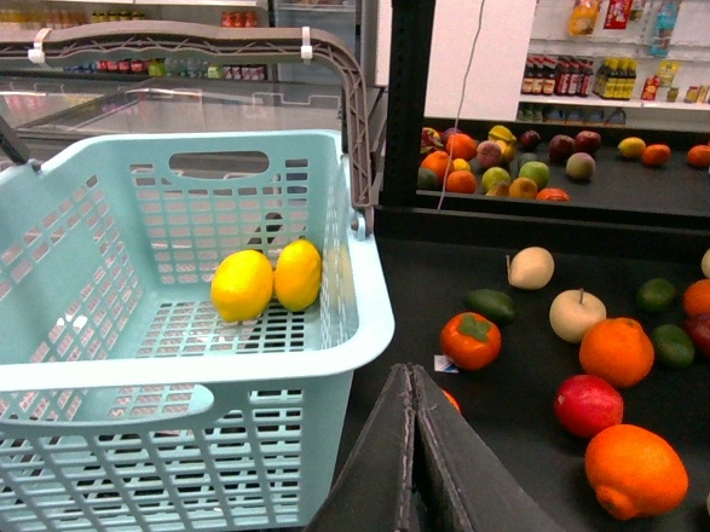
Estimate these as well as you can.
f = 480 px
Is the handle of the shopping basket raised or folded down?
Raised upright
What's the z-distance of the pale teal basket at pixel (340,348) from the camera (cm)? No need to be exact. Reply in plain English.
The range from the camera to the pale teal basket at pixel (340,348) is 22 cm.
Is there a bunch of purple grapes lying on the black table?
No, there are no grapes on the table.
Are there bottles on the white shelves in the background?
Yes, there are.
